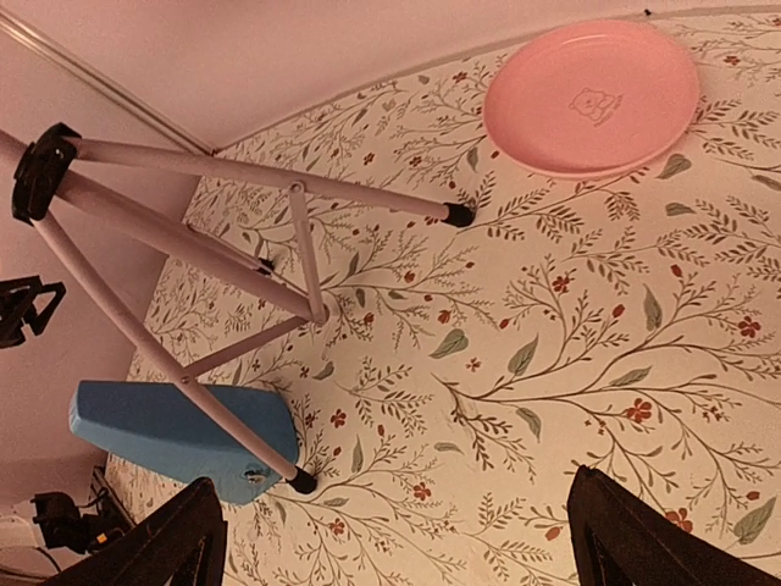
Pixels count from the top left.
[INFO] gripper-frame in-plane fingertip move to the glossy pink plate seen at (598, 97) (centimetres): right by 18.4, then up by 11.0
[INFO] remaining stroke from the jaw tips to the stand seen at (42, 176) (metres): 0.114
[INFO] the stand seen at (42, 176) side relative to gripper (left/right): left
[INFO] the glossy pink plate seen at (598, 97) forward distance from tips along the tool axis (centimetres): 29.3
